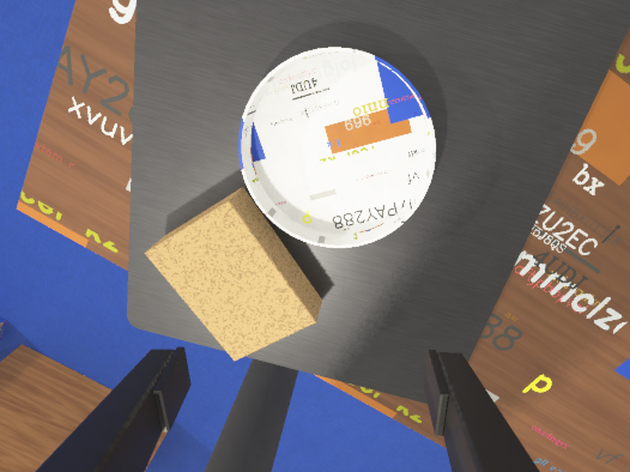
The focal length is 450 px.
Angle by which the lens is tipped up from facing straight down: 24 degrees
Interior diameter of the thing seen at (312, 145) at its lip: 13 cm
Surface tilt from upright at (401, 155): 90 degrees
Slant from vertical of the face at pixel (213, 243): 90 degrees
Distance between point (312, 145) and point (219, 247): 10 cm
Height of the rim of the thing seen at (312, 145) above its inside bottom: 2 cm
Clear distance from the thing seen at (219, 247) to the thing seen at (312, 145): 1 cm
